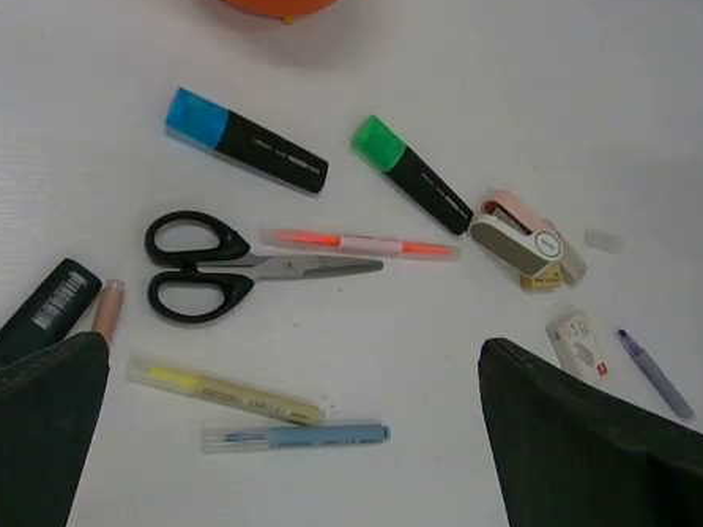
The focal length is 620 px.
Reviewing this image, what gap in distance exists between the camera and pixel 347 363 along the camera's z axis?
1.272 ft

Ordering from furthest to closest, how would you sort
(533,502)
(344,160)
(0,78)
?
(344,160) > (0,78) > (533,502)

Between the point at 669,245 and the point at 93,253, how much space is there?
0.501m

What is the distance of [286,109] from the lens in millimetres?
405

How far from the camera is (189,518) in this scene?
319 mm

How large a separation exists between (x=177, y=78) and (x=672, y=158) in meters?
0.482

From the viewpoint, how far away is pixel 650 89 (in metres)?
0.621

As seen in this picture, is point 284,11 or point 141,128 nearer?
point 141,128

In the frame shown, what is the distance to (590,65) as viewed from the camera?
0.581 m

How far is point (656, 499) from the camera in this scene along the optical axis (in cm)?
7.5

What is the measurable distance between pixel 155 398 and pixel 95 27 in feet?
0.710

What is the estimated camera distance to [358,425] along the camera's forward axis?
0.379 metres

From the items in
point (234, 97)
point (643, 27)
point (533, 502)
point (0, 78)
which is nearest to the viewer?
point (533, 502)

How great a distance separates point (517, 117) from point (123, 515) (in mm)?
412

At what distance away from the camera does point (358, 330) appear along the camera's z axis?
1.302ft

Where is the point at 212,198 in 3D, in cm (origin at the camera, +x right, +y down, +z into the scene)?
(-8.4, -3.9, 36.5)

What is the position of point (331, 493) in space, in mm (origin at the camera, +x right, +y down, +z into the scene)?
(-12, 136, 363)

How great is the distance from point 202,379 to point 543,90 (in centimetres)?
38.4

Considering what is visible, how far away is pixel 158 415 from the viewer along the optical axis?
0.323m

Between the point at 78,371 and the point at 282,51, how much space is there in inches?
12.98

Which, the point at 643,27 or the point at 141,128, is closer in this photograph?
the point at 141,128

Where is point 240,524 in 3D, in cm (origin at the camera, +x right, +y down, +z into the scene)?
(-6.1, 14.4, 33.2)

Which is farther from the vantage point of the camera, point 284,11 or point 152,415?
point 284,11
